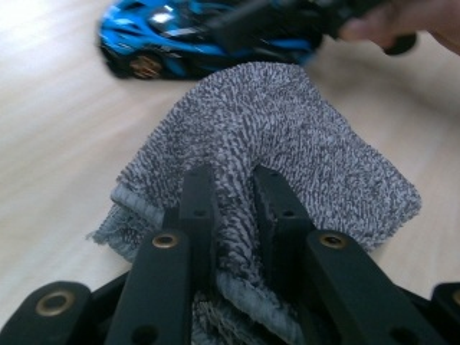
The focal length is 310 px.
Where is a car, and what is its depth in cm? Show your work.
Pixel: (157, 39)
Edges: (98, 39), (321, 39)
Size in the image = 321 - 98 = 223 px
Real size ≈ 14.6 cm
Depth = focal length × real size / size in the image = 310 × 14.6 / 223 = 20.3 cm
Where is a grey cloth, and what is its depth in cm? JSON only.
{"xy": [253, 118], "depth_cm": 9.9}
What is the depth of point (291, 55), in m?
0.205
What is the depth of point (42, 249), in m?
0.149
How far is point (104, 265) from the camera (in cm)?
15.0
